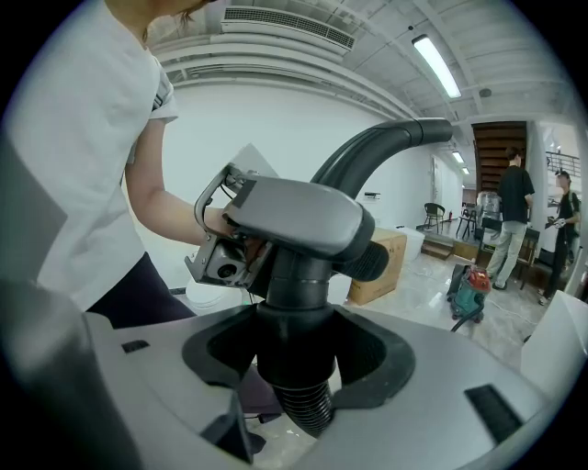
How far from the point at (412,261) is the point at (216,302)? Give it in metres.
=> 2.71 metres
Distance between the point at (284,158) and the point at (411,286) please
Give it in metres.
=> They're about 2.14 metres apart.
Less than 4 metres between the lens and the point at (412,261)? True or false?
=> True.
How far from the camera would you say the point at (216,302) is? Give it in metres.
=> 0.75 metres from the camera.
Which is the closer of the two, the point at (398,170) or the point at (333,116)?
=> Pretty sure it's the point at (333,116).
